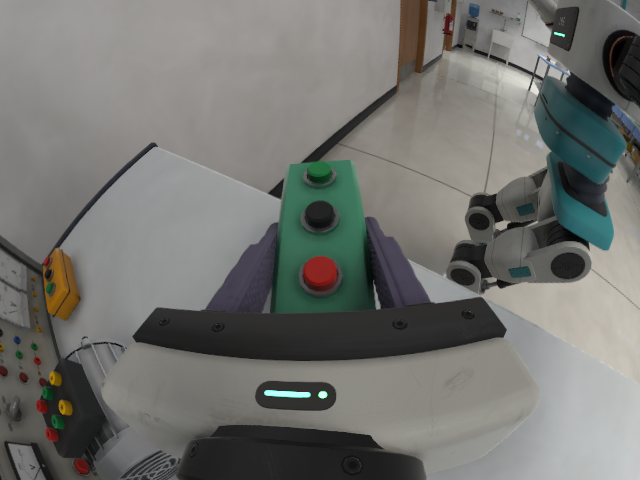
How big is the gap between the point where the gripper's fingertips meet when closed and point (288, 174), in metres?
0.061

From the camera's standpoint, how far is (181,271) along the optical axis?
29.7 centimetres

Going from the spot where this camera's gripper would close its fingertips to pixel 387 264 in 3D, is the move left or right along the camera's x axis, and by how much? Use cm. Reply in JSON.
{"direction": "right", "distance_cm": 3.2}

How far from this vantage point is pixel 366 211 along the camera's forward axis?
135.3cm

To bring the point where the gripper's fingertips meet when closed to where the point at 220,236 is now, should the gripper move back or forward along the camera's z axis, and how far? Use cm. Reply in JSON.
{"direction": "forward", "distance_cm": 11.6}

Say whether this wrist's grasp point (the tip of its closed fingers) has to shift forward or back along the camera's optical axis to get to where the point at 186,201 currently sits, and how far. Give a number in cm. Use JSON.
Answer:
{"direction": "forward", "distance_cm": 16.7}

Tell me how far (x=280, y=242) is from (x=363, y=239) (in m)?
0.058

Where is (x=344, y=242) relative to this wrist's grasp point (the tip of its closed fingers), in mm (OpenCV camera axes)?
(14, 8, -43)

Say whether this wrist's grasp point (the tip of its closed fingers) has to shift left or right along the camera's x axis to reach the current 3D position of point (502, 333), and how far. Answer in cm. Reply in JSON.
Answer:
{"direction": "right", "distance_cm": 5.4}

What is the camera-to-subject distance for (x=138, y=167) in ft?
1.562

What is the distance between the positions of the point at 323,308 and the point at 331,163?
0.434ft

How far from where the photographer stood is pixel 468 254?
0.650 meters

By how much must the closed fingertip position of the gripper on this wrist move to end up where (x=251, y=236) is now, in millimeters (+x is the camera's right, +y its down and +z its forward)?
(-95, 2, 110)

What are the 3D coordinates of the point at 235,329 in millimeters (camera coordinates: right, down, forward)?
(-27, 29, 72)

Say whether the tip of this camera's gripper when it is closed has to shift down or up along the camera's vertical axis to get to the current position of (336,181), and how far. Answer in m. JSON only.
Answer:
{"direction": "up", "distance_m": 0.043}

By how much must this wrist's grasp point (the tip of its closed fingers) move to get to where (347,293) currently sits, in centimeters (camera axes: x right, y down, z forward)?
(1.4, 3.9, -6.3)

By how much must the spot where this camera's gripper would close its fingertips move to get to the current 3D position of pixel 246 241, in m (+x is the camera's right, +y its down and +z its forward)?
(-0.101, 0.008, 0.107)

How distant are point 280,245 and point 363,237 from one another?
0.058 m

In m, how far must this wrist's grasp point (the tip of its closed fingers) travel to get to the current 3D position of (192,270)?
0.201

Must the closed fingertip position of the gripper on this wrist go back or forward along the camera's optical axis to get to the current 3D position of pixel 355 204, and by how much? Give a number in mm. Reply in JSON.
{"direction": "back", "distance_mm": 24}
